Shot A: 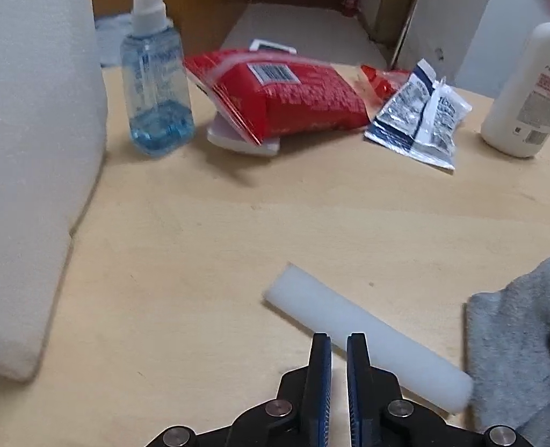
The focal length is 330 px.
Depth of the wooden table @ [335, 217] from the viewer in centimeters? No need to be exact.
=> 20
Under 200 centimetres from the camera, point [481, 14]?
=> Yes
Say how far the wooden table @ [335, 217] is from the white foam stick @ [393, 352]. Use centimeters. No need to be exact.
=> 9
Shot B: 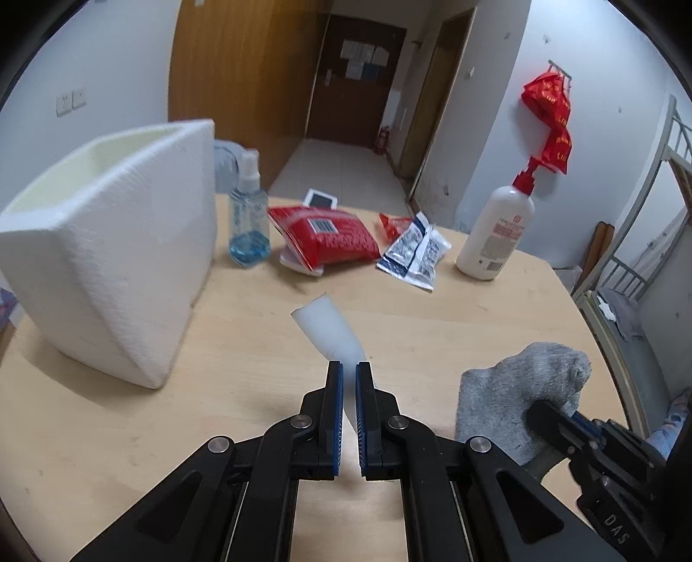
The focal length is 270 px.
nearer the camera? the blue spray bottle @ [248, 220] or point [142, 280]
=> point [142, 280]
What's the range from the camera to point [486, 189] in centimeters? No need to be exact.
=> 134
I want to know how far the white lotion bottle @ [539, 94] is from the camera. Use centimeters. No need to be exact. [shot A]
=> 20
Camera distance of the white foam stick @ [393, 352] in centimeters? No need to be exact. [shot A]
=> 13
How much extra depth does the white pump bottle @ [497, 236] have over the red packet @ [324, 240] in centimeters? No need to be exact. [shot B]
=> 5
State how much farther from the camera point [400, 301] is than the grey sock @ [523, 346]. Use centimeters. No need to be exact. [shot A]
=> 4
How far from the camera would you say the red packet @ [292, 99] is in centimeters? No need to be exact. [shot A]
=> 19
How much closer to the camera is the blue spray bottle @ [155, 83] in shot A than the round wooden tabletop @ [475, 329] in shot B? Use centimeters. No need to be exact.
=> 10
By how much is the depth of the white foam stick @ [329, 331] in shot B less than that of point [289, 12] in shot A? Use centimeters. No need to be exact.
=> 285
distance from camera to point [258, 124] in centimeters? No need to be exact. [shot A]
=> 19
